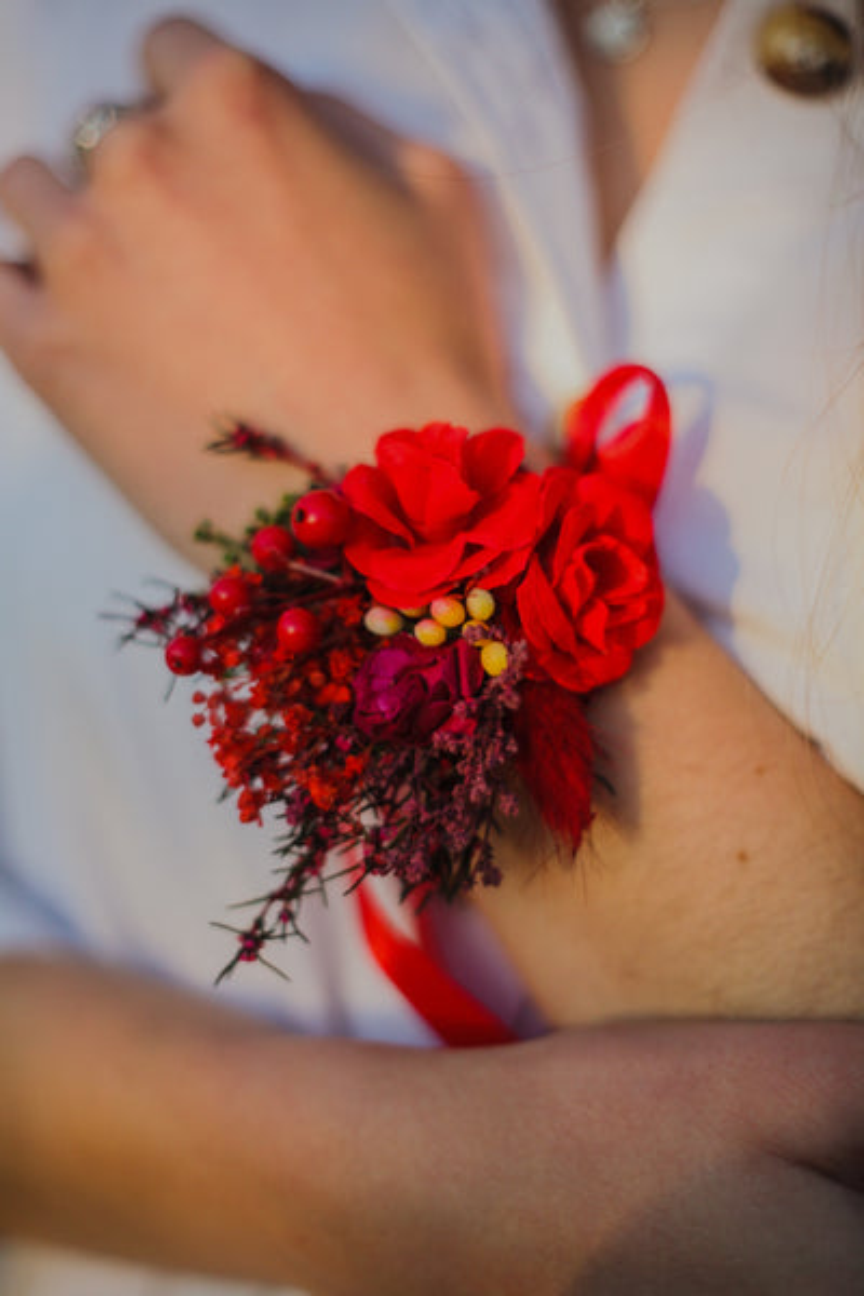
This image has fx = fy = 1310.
Not the length, the width: how wide is the red flower bracelet?

~0.092m

How much length does the red rose at x=588, y=582 have?

~0.039m

Find the depth of the red rose at x=588, y=582.

~0.227m

Not the length, the width: how wide is the pink flower at x=413, y=687?

~0.023m

